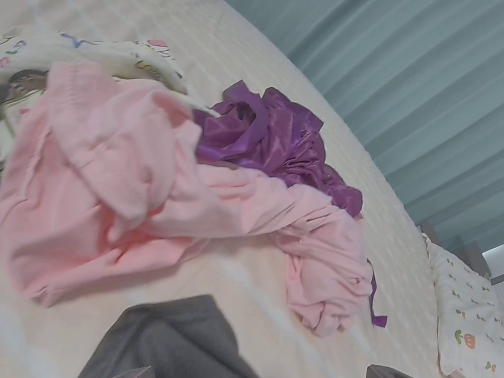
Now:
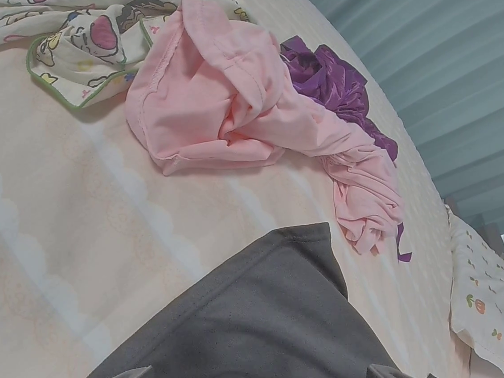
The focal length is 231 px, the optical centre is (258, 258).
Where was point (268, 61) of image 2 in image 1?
[144, 142]
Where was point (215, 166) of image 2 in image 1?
[108, 283]
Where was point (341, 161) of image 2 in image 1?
[289, 233]
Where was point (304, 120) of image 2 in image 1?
[213, 211]
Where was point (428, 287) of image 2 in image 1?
[411, 338]
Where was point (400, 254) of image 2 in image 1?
[375, 317]
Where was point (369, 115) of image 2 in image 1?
[328, 161]
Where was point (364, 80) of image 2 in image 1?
[319, 123]
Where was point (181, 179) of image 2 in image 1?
[65, 308]
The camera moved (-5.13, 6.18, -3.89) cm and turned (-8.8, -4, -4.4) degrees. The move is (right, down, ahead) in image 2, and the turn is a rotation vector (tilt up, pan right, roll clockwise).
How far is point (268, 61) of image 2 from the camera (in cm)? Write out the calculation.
Same point in image 1: (144, 142)
Lens distortion: too large to triangulate
Depth ≈ 13.4 cm
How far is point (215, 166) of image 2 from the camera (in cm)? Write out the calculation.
Same point in image 1: (108, 283)
Lens distortion: too large to triangulate
Depth ≈ 17.6 cm
